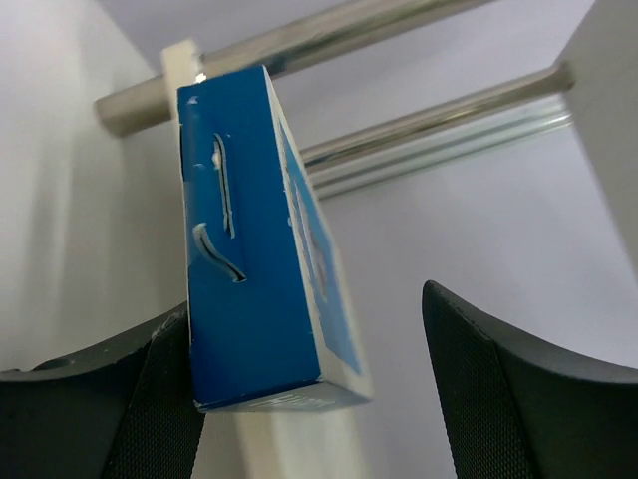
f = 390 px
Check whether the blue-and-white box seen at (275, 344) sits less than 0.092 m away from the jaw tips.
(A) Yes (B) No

A

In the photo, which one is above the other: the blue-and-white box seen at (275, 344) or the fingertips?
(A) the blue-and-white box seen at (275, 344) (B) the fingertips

B

